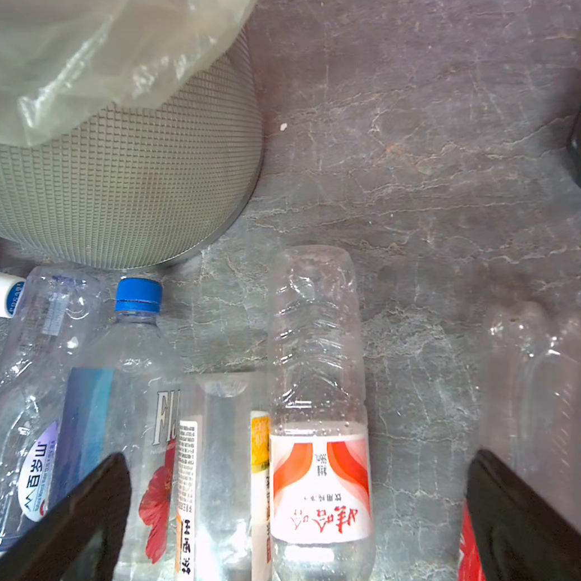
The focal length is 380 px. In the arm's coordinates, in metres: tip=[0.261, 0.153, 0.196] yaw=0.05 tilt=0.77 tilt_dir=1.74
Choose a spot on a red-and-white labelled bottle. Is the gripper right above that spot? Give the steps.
Red-and-white labelled bottle: at (318, 475)
Where the gripper would land: (320, 428)
Gap right in the picture: about -0.001 m
Gap up in the picture: about -0.022 m
Picture right, in the arm's axes = (cos(yaw), sin(yaw)) = (cos(0.05), sin(0.05)) = (0.999, 0.050)
Picture up, in the arm's axes = (-sin(yaw), cos(yaw)) = (-0.050, 0.999)
Move = gap right * picture right + gap up * picture up = -0.001 * (0.999, 0.050) + (-0.022) * (-0.050, 0.999) = (0.000, -0.022) m
New position = tip + move = (0.261, 0.153) + (0.000, -0.022) = (0.261, 0.131) m
Distance to move = sqrt(0.000^2 + (-0.022)^2) = 0.022 m
Lined up (within 0.02 m)? 0.022 >= 0.02, so no
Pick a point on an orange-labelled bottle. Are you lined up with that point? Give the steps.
Orange-labelled bottle: at (223, 485)
Where the gripper would land: (320, 428)
Gap right in the picture: about -0.057 m
Gap up in the picture: about -0.030 m
Picture right, in the arm's axes = (cos(yaw), sin(yaw)) = (cos(0.05), sin(0.05)) = (0.999, 0.050)
Picture up, in the arm's axes = (-sin(yaw), cos(yaw)) = (-0.050, 0.999)
Move = gap right * picture right + gap up * picture up = -0.057 * (0.999, 0.050) + (-0.030) * (-0.050, 0.999) = (-0.055, -0.033) m
New position = tip + move = (0.261, 0.153) + (-0.055, -0.033) = (0.206, 0.120) m
Distance to move = sqrt((-0.055)^2 + (-0.033)^2) = 0.064 m
Lined up (within 0.02 m)? 0.064 >= 0.02, so no
